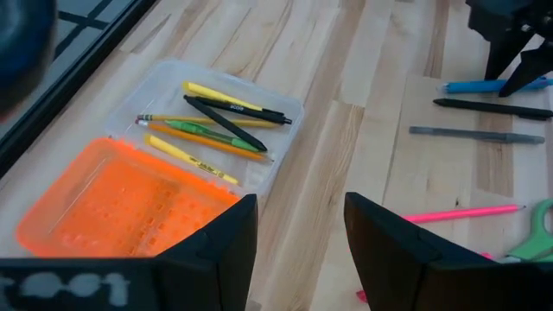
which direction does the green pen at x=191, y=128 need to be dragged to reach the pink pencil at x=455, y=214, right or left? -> right
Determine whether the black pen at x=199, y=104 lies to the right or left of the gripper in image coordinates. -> left
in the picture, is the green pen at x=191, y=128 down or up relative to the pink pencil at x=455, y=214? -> up
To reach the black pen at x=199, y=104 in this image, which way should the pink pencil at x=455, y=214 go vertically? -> up
